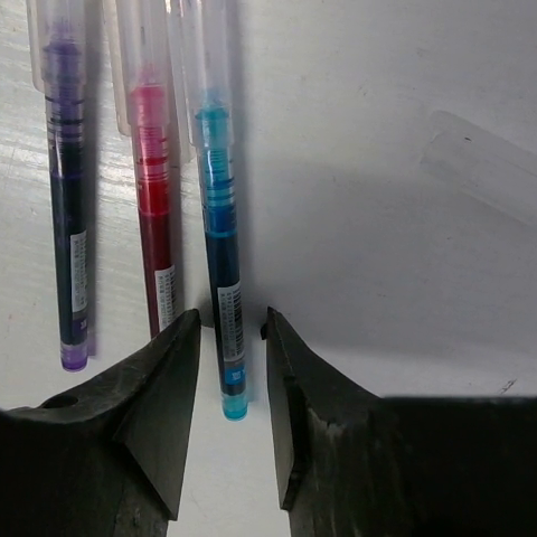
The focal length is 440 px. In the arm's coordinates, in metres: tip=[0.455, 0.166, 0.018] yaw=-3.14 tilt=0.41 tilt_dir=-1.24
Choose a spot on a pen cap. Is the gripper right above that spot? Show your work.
Pen cap: pixel (57, 25)
Spot straight below the gripper: (231, 320)
Gap right in the picture ~ -0.043 m
Gap up in the picture ~ 0.089 m
Picture right, in the arm's axes = (cos(yaw), sin(yaw)) = (cos(-3.14), sin(-3.14)) = (-1.000, -0.002)
Picture up, in the arm's axes = (-sin(yaw), cos(yaw)) = (0.002, -1.000)
Move = gap right * picture right + gap up * picture up = -0.043 * (-1.000, -0.002) + 0.089 * (0.002, -1.000) = (0.043, -0.089) m
Target = tip + move = (0.455, 0.166) + (0.043, -0.089) = (0.498, 0.077) m
Length of the move = sqrt(0.043**2 + (-0.089)**2) = 0.099 m
Lined up (within 0.02 m)? 0.099 >= 0.02, so no
